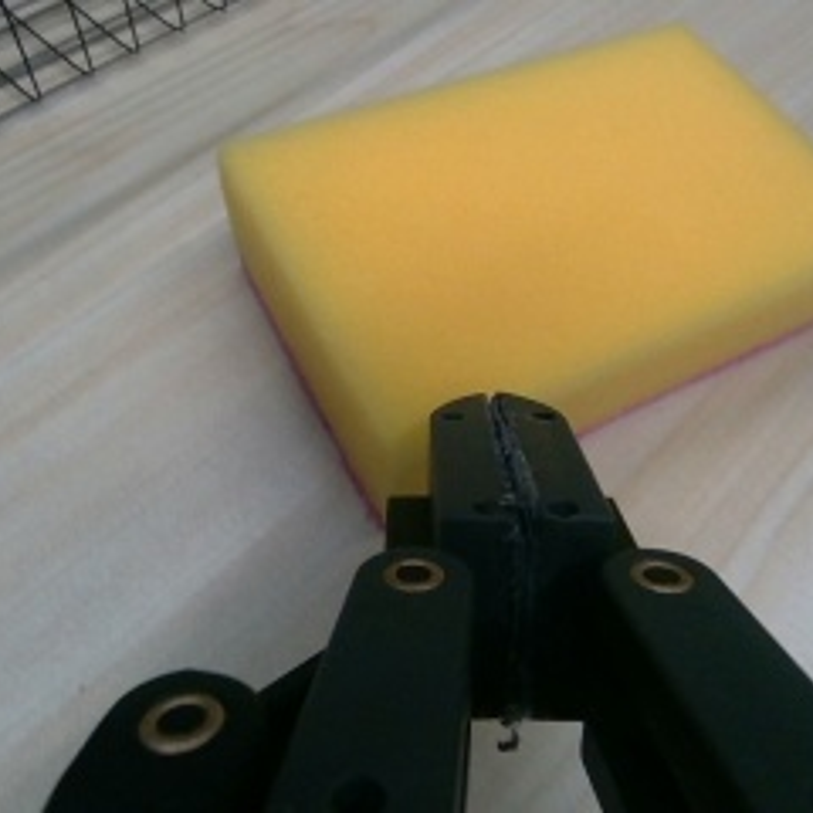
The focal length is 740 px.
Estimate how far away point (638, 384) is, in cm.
13.7
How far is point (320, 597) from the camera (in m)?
0.124
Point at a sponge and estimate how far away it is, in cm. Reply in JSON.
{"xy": [550, 228], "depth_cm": 13.7}
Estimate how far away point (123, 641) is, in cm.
11.8
